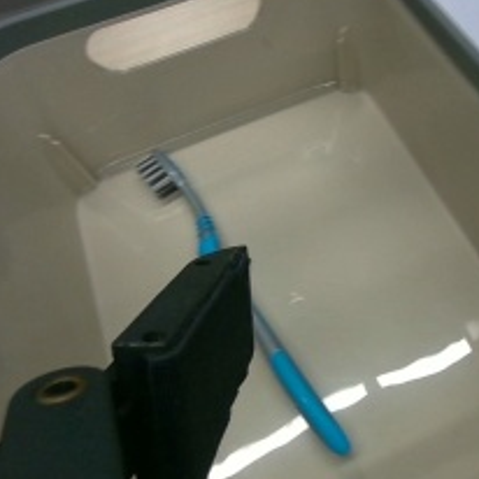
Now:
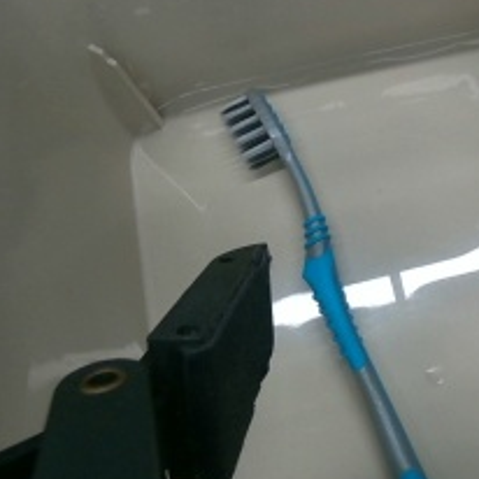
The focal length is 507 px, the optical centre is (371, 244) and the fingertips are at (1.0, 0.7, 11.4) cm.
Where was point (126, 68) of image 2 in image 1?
[67, 146]
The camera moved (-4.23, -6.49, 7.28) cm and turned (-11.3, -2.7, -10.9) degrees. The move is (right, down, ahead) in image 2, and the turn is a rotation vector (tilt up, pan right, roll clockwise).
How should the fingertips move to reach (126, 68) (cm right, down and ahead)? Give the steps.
Match in image 1: (67, 146)
Lens distortion: small
Corrected for the turn = (67, 146) rotated by (11.3, 2.7, 10.9) degrees = (113, -16)
Disparity in y = -16 − 68 = -84 px
Pixels from centre = -16 − 244 = -260 px
Depth = (focal length × move down − pixels from centre × move ahead) / disparity = (507 × (-6.49) − (-260) × 7.28) / (-84) = (-3290.43 − (-1892.8)) / (-84) = -1397.63 / (-84) = 16.6 cm
Right of the camera ≈ -8.2 cm
Down from the camera ≈ -5.9 cm
Offset = (right, down, depth) − fingertips = (-8.2, -5.9, 16.6) − (1.0, 0.7, 11.4) = (-9.2, -6.6, 5.2) cm
Would closing now pinch that exact spot? no
